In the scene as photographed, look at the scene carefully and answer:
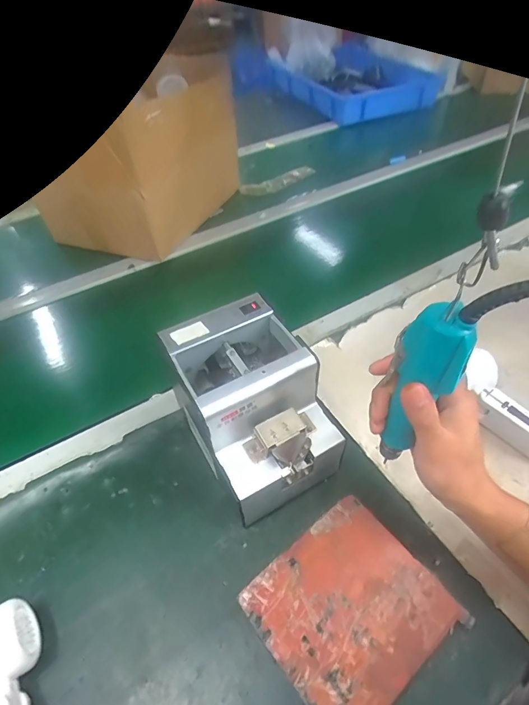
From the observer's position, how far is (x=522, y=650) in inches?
13.43

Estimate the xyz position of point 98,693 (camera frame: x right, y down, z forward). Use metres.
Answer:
(-0.140, 0.289, 0.334)

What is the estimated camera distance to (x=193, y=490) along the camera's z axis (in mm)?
451

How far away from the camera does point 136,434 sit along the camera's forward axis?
0.498m

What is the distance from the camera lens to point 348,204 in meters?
1.087

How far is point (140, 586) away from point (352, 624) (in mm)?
204

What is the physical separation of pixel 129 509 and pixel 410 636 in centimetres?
29.9

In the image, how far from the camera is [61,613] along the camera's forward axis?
0.375 metres

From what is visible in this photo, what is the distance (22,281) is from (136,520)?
620mm

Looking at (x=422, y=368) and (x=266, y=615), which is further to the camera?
(x=266, y=615)

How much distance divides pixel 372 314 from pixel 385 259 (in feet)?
2.062

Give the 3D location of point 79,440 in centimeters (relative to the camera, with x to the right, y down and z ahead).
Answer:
(-23.7, 11.3, 50.5)

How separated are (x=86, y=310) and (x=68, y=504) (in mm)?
424

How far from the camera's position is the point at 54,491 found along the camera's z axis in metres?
0.448

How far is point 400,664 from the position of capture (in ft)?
1.005

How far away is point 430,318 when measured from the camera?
0.269 m

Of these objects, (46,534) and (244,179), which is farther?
(244,179)

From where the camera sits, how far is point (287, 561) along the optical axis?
36.0 centimetres

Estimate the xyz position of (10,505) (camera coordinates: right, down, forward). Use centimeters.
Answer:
(-28.2, 17.1, 43.9)

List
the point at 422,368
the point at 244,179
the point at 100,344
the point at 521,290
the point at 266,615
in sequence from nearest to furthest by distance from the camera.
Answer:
the point at 521,290 → the point at 422,368 → the point at 266,615 → the point at 100,344 → the point at 244,179

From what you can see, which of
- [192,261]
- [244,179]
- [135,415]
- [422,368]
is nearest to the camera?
[422,368]

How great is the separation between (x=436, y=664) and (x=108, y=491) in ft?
1.192

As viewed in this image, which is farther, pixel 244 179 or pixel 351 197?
pixel 244 179
